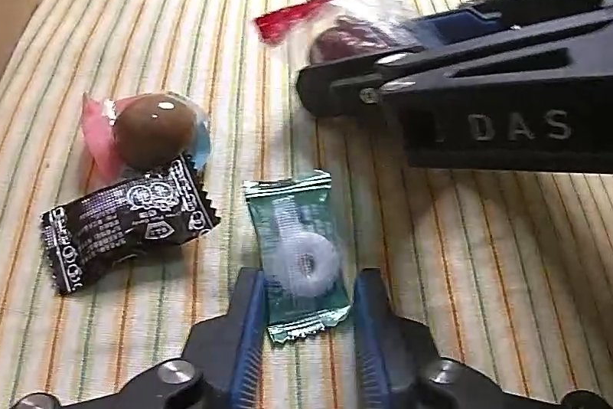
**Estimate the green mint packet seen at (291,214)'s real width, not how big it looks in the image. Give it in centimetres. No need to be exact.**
2 centimetres

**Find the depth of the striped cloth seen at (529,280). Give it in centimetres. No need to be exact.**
14 centimetres

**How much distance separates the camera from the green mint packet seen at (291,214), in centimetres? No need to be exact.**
13 centimetres

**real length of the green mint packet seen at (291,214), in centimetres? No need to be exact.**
4 centimetres

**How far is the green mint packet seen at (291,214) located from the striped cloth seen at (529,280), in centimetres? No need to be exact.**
8 centimetres

